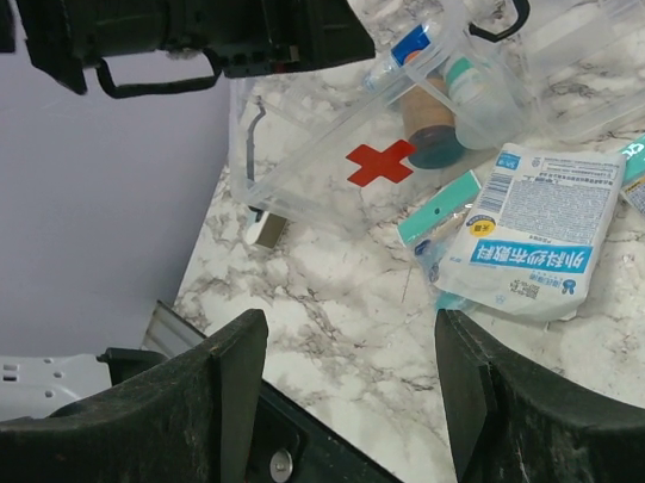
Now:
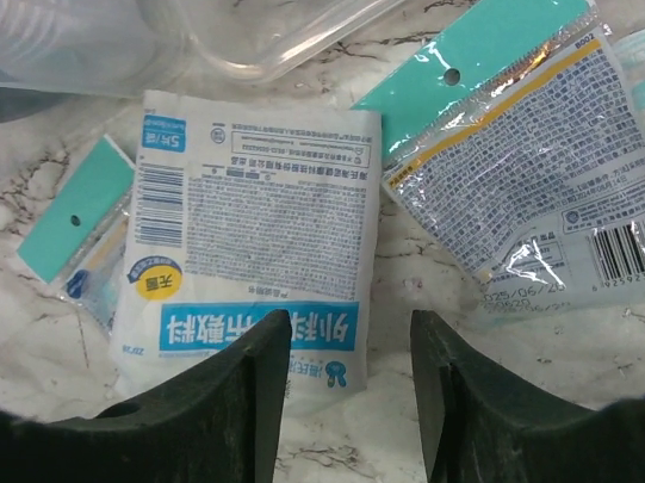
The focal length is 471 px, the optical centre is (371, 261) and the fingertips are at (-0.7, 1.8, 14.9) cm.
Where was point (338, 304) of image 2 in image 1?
[580, 247]
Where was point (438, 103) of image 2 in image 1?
out of view
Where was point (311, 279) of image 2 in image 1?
[567, 234]
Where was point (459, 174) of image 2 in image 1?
out of view
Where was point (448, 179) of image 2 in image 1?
out of view
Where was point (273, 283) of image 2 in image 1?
[544, 234]
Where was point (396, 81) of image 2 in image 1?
[638, 142]
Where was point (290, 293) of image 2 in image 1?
[552, 241]
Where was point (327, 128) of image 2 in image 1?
[595, 160]
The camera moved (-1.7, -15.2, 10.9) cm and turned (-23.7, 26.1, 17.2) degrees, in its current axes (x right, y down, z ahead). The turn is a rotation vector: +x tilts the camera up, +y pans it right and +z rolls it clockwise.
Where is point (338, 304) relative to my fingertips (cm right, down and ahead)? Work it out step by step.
Match in image 1: (580, 247)
Lens distortion: small
Corrected for the turn = (580, 247) rotated by (23.7, -26.1, -17.2) degrees = (319, 14)
Parallax in y = 14 − 304 = -290 px
Pixels from centre = 14 − 261 = -247 px
Depth = (focal length × move down − pixels from centre × move ahead) / parallax = (471 × (-15.2) − (-247) × 10.9) / (-290) = (-7159.2 − (-2692.3)) / (-290) = -4466.9 / (-290) = 15.4 cm
Right of the camera = (x − centre x) × depth / focal length = (338 − 371) × 15.4 / 471 = -1.1 cm
Down from the camera = (y − centre y) × depth / focal length = (304 − 261) × 15.4 / 471 = 1.4 cm
From the fingertips = (right, down, depth) − fingertips = (-1.1, 1.4, 15.4) − (-0.7, 1.8, 14.9) = (-0.4, -0.4, 0.5) cm
Between the fingers? maybe
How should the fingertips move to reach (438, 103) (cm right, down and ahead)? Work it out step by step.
Match in image 1: out of view, so can't triangulate
Depth ≈ 13.9 cm
Right of the camera = (x − centre x) × depth / focal length = (438 − 371) × 13.9 / 471 = 2.0 cm
Down from the camera = (y − centre y) × depth / focal length = (103 − 261) × 13.9 / 471 = -4.7 cm
From the fingertips = (right, down, depth) − fingertips = (2.0, -4.7, 13.9) − (-0.7, 1.8, 14.9) = (2.7, -6.5, -1.0) cm
Between the fingers? no
